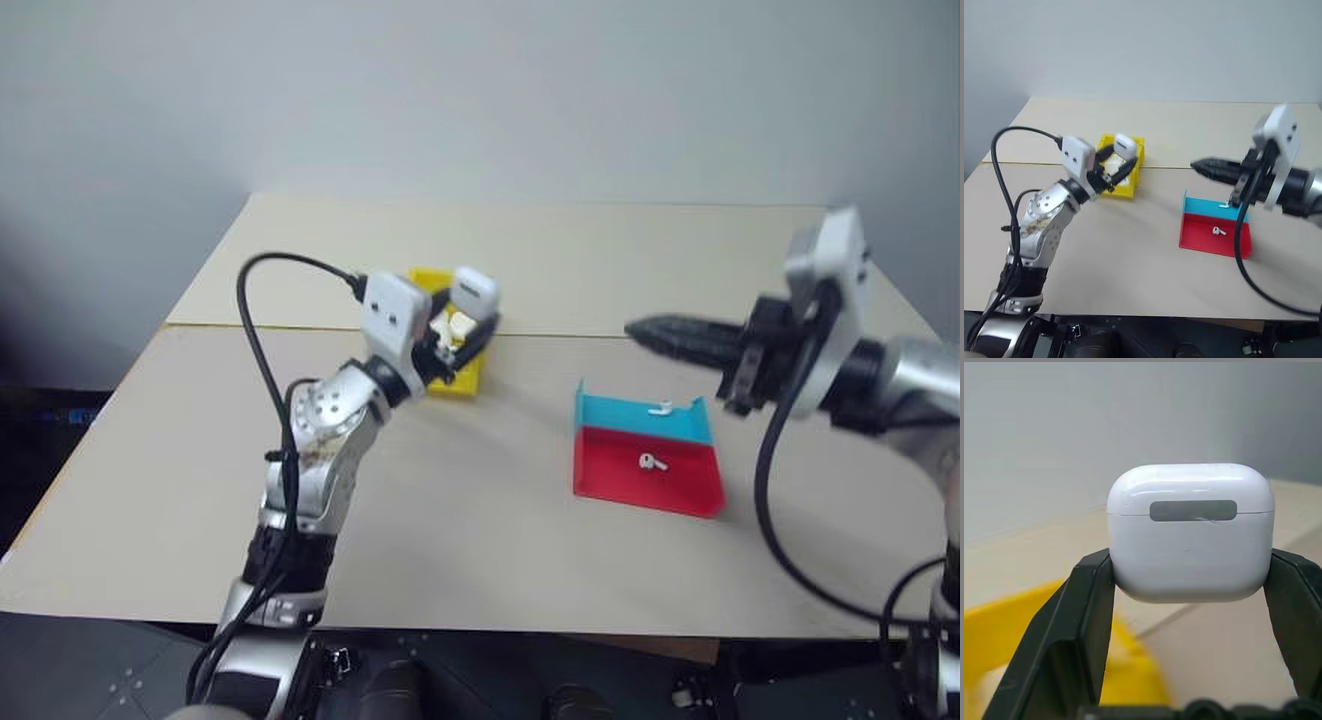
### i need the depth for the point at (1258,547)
8.2 cm

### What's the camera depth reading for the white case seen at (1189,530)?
8.2 cm

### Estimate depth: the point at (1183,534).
8.2 cm

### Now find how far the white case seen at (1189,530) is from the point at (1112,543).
2.3 cm

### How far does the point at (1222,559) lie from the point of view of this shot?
8.3 cm

